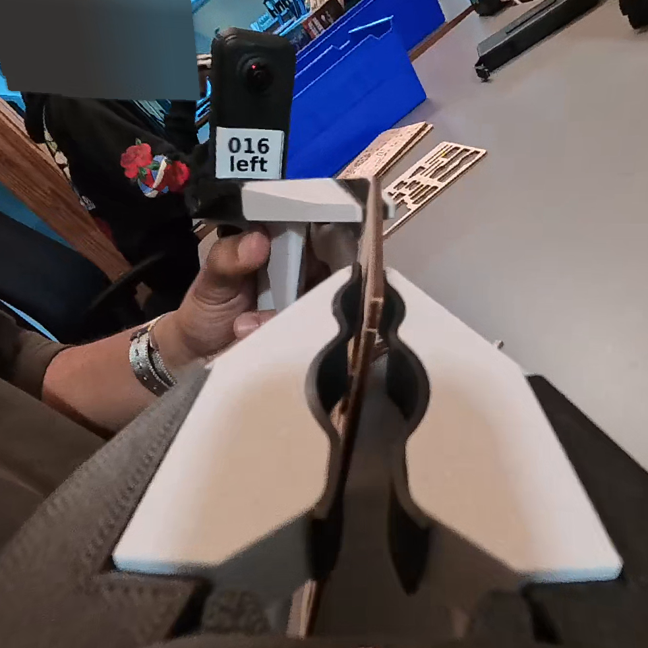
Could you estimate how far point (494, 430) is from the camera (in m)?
0.081

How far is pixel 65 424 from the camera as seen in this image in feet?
1.148

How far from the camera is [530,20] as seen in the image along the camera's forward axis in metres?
0.549

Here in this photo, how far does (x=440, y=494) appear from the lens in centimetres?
7.2

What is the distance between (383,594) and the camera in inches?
8.13

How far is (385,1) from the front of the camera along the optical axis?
34.58 inches

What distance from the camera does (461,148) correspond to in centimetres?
46.8

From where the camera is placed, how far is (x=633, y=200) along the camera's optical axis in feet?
0.888

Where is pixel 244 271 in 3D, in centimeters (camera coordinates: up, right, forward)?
(2.4, -3.4, 24.5)

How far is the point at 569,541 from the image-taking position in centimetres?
6.4
